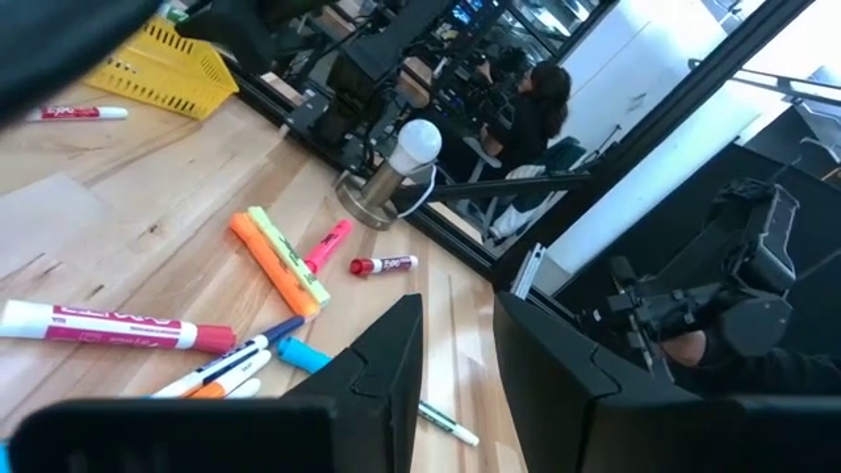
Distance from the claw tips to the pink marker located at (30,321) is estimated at 0.244 meters.
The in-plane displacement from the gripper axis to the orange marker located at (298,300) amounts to 0.118 meters left and 0.118 meters down.
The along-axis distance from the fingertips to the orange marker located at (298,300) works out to 0.230 meters.
